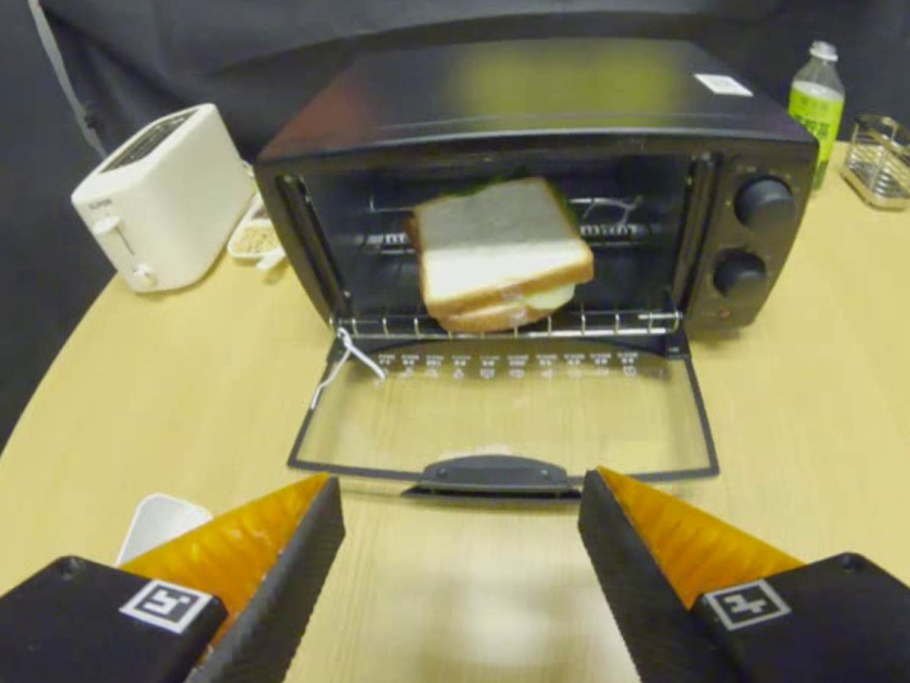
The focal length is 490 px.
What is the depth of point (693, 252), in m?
0.284
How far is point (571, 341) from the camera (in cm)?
36.3
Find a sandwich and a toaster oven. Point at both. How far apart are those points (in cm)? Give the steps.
Sandwich: at (495, 239), depth: about 31.1 cm
Toaster oven: at (442, 124), depth: about 26.0 cm
Offset across the image: about 7.6 cm
Depth offset = 31.1 - 26.0 = 5.1 cm
Distance = sqrt(offset across the image^2 + depth offset^2) = sqrt(7.6^2 + 5.1^2) = 9.2 cm
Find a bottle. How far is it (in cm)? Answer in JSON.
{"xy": [814, 86], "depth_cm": 36.9}
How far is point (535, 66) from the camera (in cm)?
33.3
